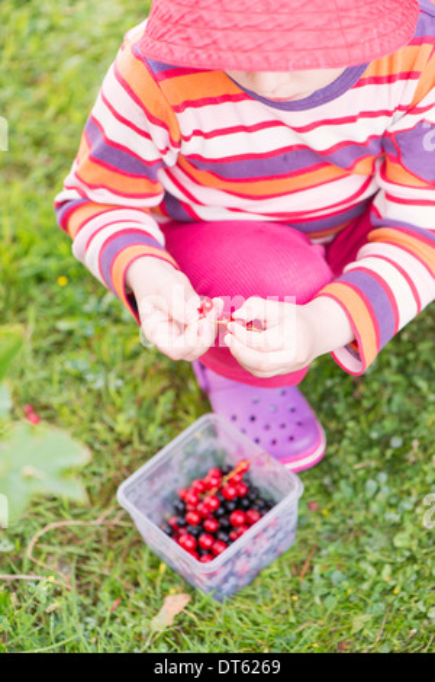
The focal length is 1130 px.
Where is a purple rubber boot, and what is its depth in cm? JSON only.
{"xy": [267, 417], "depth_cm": 94.0}
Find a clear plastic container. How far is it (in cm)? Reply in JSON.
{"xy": [195, 465], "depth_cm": 93.5}
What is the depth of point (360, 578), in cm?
89.2
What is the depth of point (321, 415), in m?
0.98
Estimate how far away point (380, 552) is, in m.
0.90
